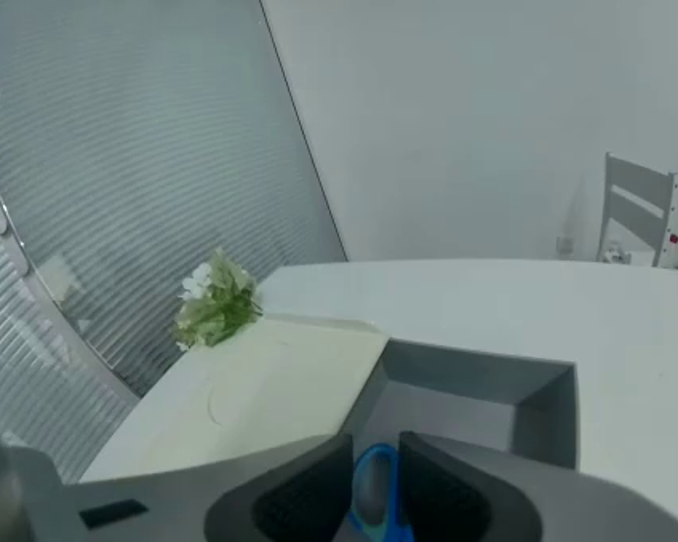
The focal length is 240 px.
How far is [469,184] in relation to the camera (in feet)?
3.176

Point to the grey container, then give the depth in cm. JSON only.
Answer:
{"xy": [549, 410], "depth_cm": 10.9}

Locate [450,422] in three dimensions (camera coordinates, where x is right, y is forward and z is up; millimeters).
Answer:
(81, 143, -110)

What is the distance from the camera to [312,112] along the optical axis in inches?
41.57

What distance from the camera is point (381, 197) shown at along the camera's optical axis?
3.832 ft

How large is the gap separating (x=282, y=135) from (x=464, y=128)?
0.745m

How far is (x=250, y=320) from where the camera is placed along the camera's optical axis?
397 millimetres

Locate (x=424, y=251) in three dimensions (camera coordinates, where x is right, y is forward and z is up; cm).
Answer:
(44.3, 122.7, 11.0)

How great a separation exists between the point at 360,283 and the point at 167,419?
347 mm

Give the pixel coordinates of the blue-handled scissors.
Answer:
(373, 509)

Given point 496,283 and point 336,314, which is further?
point 336,314

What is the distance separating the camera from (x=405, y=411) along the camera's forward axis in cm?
16.6

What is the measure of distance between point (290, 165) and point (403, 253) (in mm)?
706

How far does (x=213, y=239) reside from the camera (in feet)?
2.493

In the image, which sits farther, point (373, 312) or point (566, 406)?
point (373, 312)

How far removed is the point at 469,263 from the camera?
1.101ft

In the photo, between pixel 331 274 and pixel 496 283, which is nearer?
pixel 496 283

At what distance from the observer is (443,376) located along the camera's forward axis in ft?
0.516

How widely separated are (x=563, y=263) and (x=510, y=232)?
878 mm
